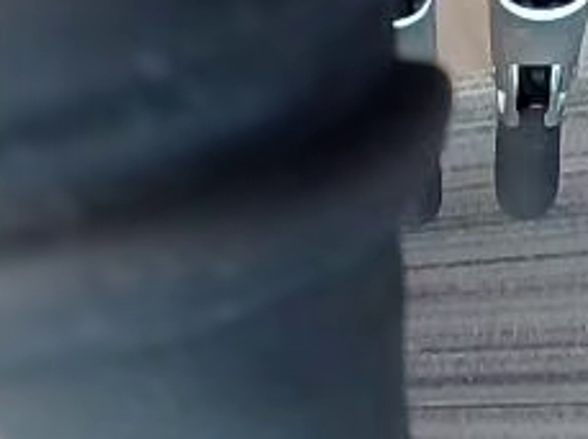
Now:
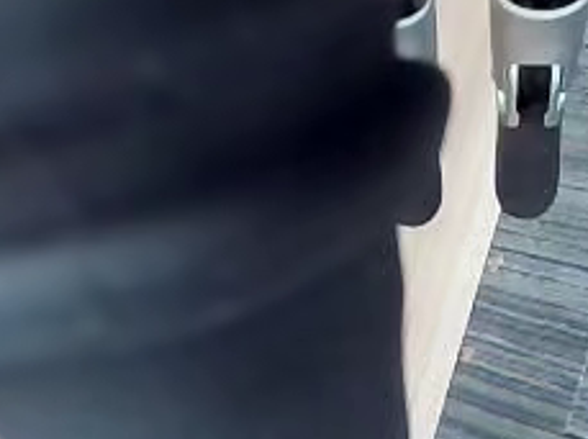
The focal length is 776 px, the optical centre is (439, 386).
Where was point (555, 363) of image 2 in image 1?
out of view
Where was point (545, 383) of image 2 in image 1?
out of view
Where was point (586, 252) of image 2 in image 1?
out of view
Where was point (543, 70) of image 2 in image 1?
on the gripper
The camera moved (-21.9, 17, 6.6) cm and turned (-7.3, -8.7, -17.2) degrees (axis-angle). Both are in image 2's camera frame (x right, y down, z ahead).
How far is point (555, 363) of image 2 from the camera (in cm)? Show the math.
In image 1: out of view, so can't triangulate
Depth: about 65.4 cm
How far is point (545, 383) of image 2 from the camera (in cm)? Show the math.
In image 1: out of view, so can't triangulate
Depth: about 65.8 cm
